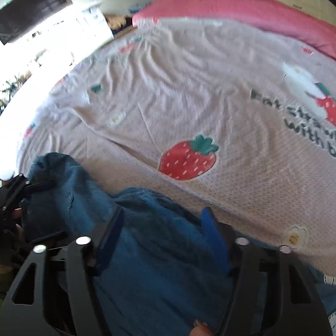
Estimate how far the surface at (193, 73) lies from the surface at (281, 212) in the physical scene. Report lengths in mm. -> approximately 263 millimetres
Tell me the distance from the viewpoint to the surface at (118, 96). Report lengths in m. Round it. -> approximately 0.29 metres
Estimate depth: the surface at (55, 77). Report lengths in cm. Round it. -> approximately 94 centimetres
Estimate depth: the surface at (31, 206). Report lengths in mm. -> approximately 165 millimetres
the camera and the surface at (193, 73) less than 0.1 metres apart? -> nope
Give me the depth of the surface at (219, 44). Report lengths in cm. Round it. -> approximately 28 centimetres
